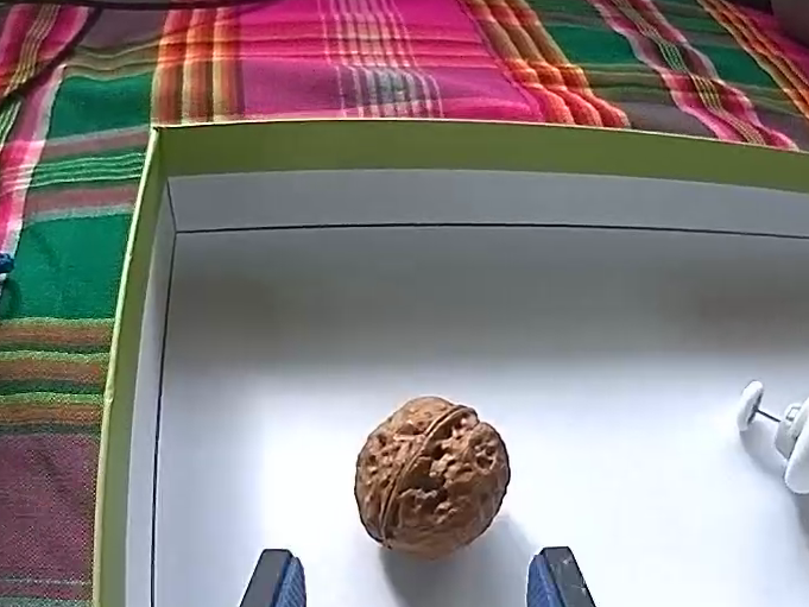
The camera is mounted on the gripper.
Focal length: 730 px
Estimate the width of the walnut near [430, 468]: is it below 5 centimeters?
Answer: Yes
If the robot picked up the box near [589, 286], which horizontal direction would it need to carry it to reach the walnut?
Answer: Left
To reach where the box near [589, 286] sits, must the walnut move closer to the camera or farther from the camera?
Answer: Farther
On the screen, which way vertically is the box near [589, 286] from the walnut? Up or down?
Answer: Up
